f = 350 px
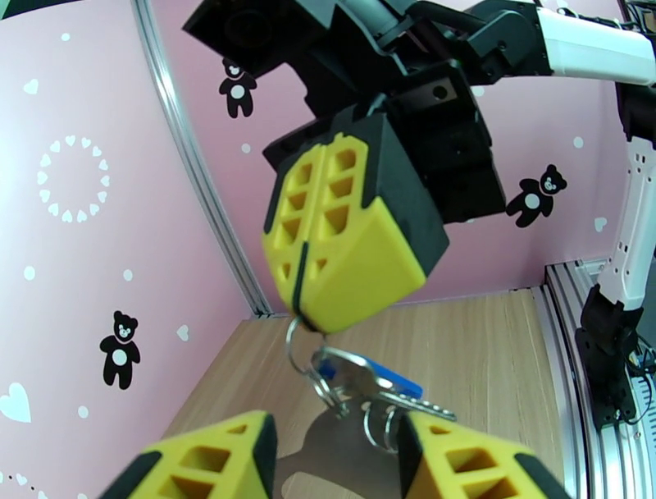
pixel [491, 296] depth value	0.623 m
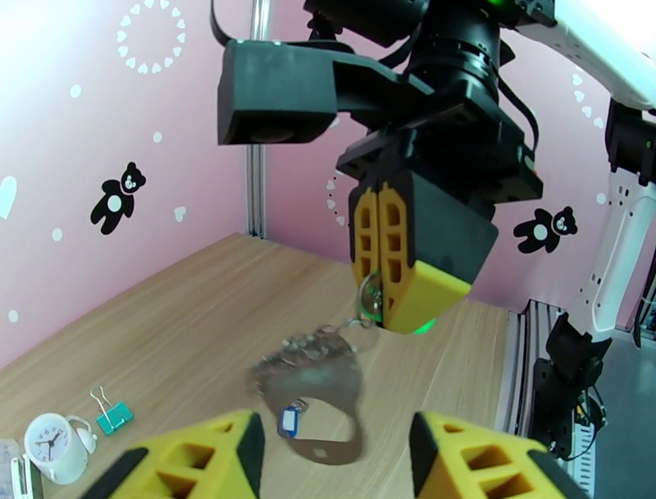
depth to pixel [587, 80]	0.447 m
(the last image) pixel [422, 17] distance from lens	0.145 m
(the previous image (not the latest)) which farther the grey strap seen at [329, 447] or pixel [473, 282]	Pixel [473, 282]
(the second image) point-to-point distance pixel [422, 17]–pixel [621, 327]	0.785 m
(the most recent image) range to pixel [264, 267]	0.726 m
